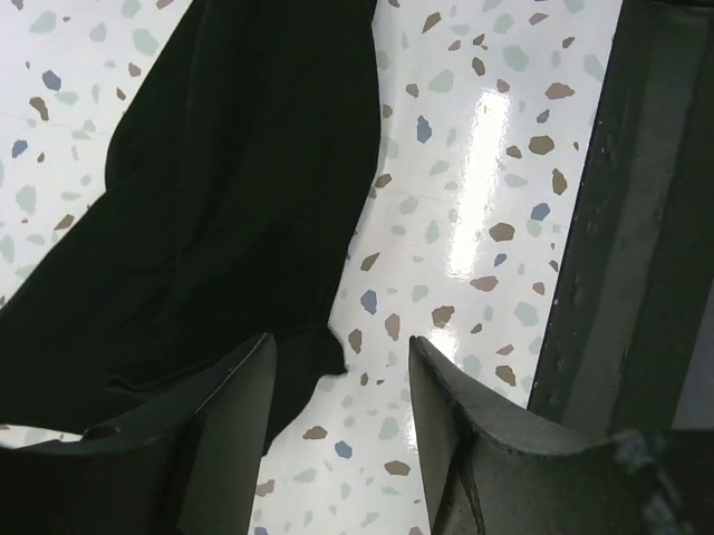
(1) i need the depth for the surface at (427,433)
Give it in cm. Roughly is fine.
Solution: Around 11 centimeters.
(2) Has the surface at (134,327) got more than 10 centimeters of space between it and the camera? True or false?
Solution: True.
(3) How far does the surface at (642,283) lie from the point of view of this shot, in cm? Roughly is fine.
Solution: About 33 centimeters from the camera.
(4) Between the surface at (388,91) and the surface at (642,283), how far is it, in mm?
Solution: Looks like 239 millimeters.
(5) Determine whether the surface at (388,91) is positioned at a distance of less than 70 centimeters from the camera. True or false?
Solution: True.
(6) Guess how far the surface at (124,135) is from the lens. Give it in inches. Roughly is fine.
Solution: Around 13 inches.
